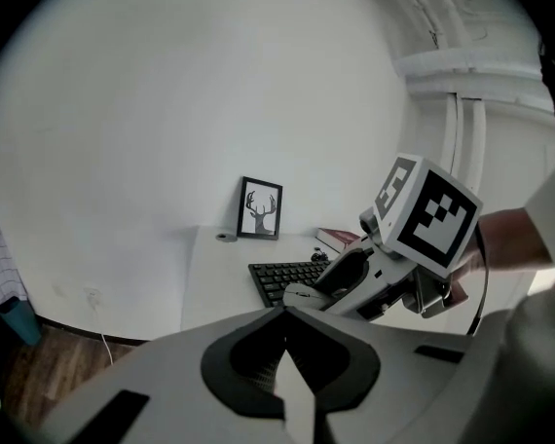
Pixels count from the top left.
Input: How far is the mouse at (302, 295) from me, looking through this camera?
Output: 6.5 inches from the camera.
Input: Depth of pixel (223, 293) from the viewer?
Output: It's about 8.6 inches away.
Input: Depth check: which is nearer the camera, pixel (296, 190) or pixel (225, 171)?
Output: Pixel (225, 171) is the nearer one.
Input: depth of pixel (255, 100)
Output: Around 16.4 inches.
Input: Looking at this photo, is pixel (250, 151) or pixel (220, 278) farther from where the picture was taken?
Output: That would be pixel (250, 151).
